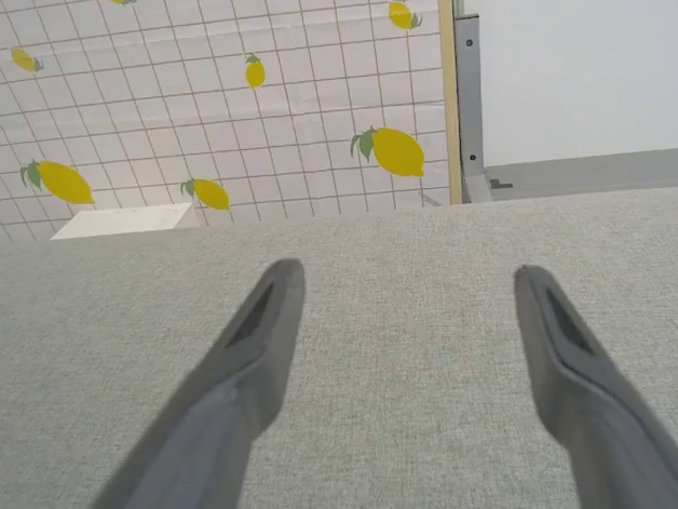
Between the lemon-print wall at x=130, y=58 and the spot at x=650, y=47, what's the distance?
~86.5 cm

Distance of the lemon-print wall at x=130, y=58 from the lens?
~82.4 cm

i need the depth for the spot at x=284, y=1
~74.8 cm

How far from the camera would you say the spot at x=132, y=223 is?
~92.5 cm

Along the viewing direction, how far away is the spot at x=368, y=303?
~28.3 cm

